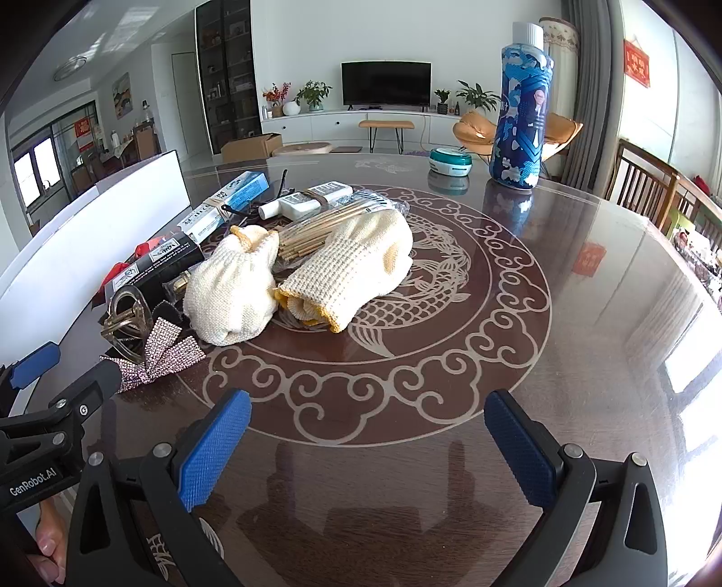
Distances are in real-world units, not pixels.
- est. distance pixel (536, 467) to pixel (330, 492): 3.6 in
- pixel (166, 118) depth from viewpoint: 108.9 in
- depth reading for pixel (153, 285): 7.2 in
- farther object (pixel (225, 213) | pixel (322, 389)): pixel (225, 213)
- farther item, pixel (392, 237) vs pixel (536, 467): pixel (392, 237)
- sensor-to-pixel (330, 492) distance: 4.4 in
